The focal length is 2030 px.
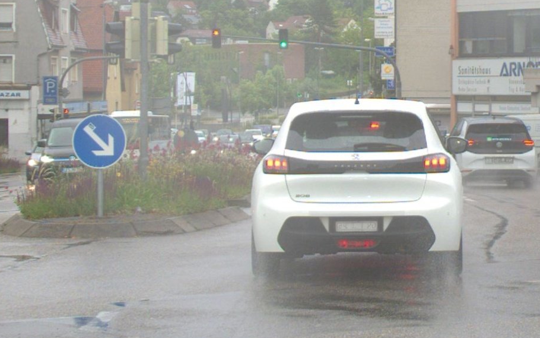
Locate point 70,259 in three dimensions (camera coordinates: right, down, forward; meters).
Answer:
(-1.85, 0.83, 19.03)

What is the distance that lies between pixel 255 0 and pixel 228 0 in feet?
0.97

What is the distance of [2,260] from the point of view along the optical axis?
19012 mm

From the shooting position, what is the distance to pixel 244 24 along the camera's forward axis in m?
22.5

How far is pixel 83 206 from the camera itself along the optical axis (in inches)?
907

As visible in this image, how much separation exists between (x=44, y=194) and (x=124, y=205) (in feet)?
6.67

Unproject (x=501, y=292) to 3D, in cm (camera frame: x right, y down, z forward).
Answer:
(172, 91, 1506)

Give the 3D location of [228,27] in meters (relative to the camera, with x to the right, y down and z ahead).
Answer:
(-0.46, -1.56, 22.59)

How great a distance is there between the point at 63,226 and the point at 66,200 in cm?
90

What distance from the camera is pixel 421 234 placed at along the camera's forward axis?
15227 millimetres

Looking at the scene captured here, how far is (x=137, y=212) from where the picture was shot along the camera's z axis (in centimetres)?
2283

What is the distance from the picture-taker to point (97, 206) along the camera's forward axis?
2317cm

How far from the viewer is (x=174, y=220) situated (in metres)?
22.5

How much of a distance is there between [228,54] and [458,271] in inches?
305

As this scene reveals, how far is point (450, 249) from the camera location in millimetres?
15226

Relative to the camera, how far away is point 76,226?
73.3 ft
